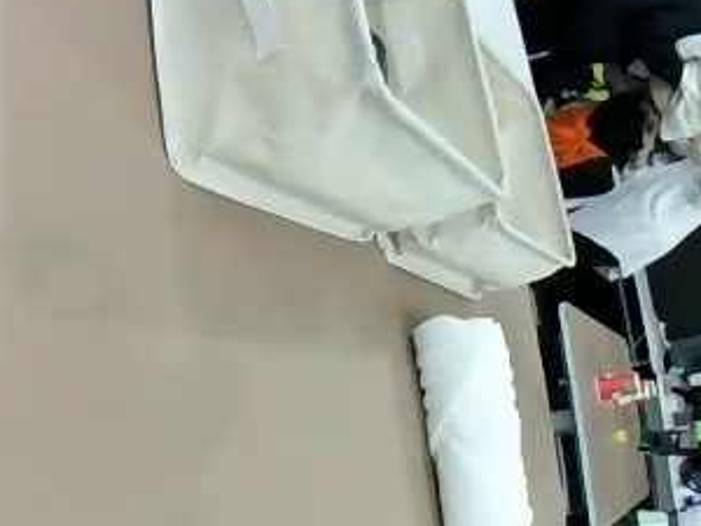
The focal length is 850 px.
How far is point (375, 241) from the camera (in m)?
0.747
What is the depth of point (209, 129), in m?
0.485
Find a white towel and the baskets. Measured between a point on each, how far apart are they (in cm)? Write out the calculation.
White towel: at (470, 431), depth ≈ 73.4 cm
Baskets: at (293, 43), depth ≈ 45.3 cm
Offset in the image plane ≈ 28.4 cm
Depth offset = 73.4 - 45.3 = 28.1 cm
Total distance = sqrt(offset in the image plane^2 + depth offset^2) = sqrt(28.4^2 + 28.1^2) = 40.0 cm
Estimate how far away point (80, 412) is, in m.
0.386
